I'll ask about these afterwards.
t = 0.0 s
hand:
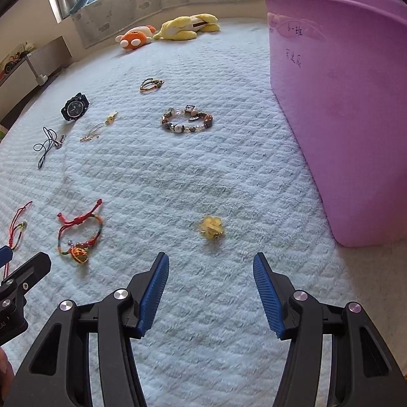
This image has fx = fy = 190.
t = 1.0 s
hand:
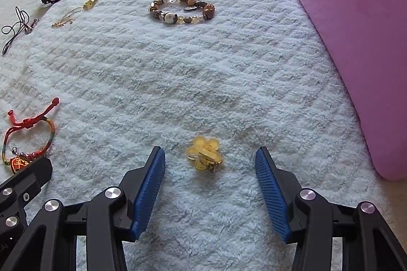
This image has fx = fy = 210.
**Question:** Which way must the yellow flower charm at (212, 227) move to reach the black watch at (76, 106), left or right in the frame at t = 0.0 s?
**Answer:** left

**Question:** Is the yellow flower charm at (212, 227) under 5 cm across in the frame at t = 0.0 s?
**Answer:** yes

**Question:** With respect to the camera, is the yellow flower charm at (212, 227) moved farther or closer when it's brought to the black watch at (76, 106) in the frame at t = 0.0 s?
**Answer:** farther

